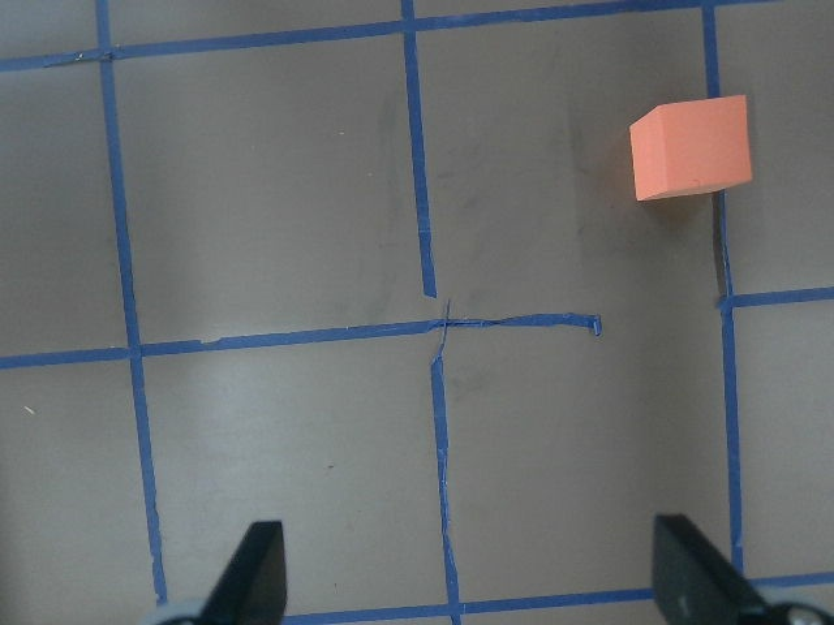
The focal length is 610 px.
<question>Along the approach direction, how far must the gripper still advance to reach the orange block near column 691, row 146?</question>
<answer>roughly 28.0 centimeters</answer>
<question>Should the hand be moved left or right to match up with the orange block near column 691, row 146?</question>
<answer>right</answer>
